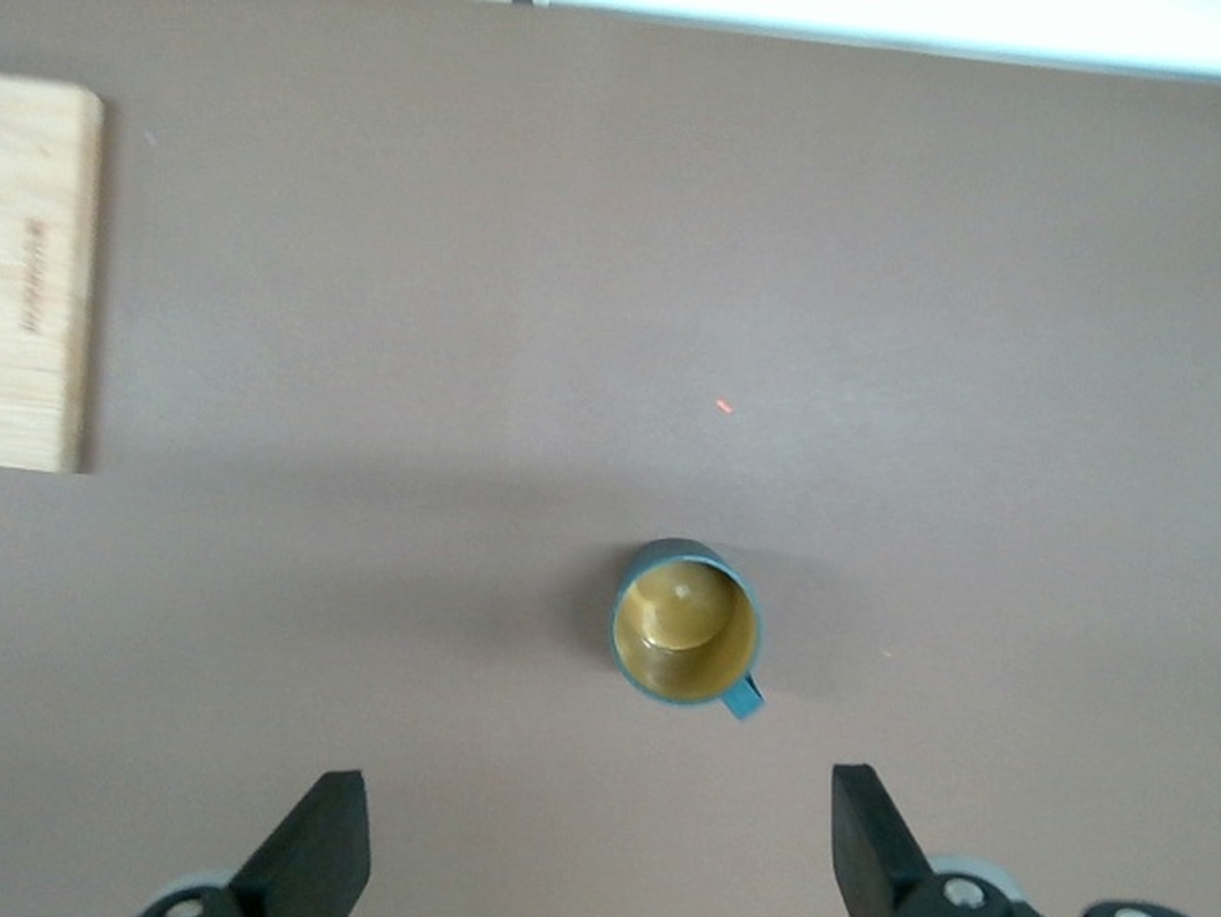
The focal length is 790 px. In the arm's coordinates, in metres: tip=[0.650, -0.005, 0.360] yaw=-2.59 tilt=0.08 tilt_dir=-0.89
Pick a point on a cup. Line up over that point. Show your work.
Cup: at (685, 613)
Spot straight below the gripper: (635, 571)
Offset right in the image ≈ 0.031 m
Offset up in the image ≈ -0.031 m
Image right, in the arm's axes = (cos(yaw), sin(yaw)) = (cos(-2.59), sin(-2.59)) = (-0.852, -0.524)
Image up, in the arm's axes = (-sin(yaw), cos(yaw)) = (0.524, -0.852)
Move = offset right × image right + offset up × image up = 0.031 × (-0.852, -0.524) + (-0.031) × (0.524, -0.852) = (-0.043, 0.010) m
Target = tip + move = (0.650, -0.005) + (-0.043, 0.010) = (0.607, 0.005) m
Distance to move = √((-0.043)² + 0.010²) = 0.044 m
Already lined up (within 0.02 m)? 0.044 ≥ 0.02, so no
